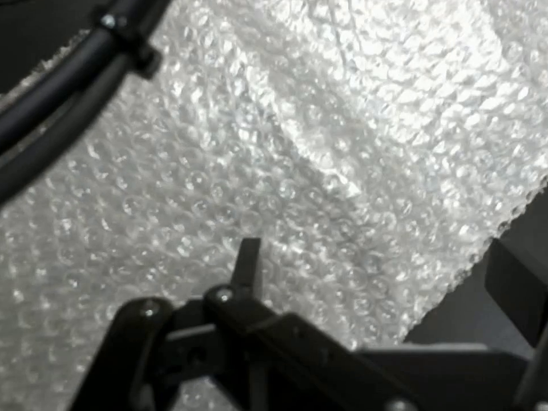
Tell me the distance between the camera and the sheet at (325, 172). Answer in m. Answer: 0.211
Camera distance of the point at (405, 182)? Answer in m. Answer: 0.212
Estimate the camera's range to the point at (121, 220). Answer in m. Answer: 0.200
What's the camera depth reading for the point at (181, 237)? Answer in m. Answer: 0.201
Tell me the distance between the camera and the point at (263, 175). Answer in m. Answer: 0.209
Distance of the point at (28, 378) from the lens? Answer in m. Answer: 0.186
